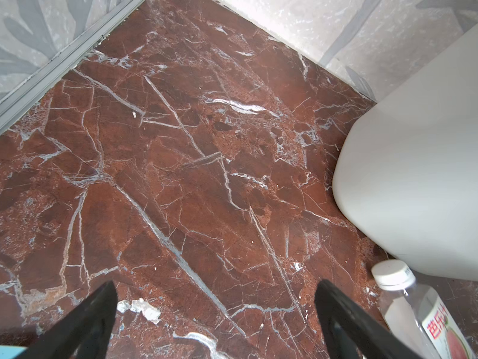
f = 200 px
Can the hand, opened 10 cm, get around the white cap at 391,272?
yes
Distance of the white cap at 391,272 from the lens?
25.2 cm
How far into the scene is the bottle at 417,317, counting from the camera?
22.7 cm
